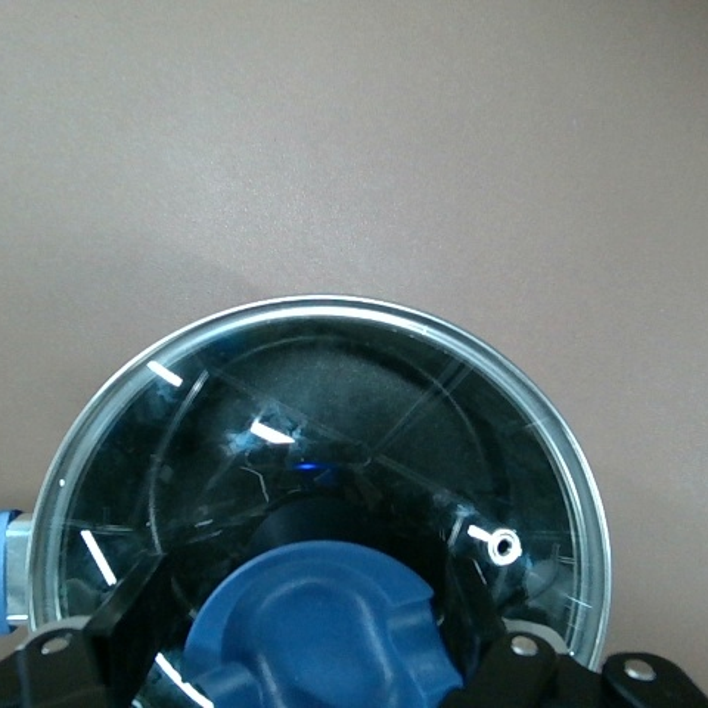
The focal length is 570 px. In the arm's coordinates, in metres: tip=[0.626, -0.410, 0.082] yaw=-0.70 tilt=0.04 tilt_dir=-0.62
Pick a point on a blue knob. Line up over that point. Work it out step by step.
Blue knob: at (317, 627)
Going straight down, the gripper lands at: (307, 576)
Offset right in the picture ≈ 0.003 m
Offset up in the picture ≈ 0.004 m
Picture right, in the arm's axes = (cos(yaw), sin(yaw)) = (cos(-0.70), sin(-0.70)) = (0.765, -0.644)
Picture up, in the arm's axes = (-sin(yaw), cos(yaw)) = (0.644, 0.765)
Move = offset right × picture right + offset up × picture up = 0.003 × (0.765, -0.644) + 0.004 × (0.644, 0.765) = (0.005, 0.001) m
New position = tip + move = (0.626, -0.410) + (0.005, 0.001) = (0.631, -0.409) m
Length of the move = √(0.005² + 0.001²) = 0.005 m
Lined up to begin with (within 0.02 m)? 0.005 < 0.02, so yes
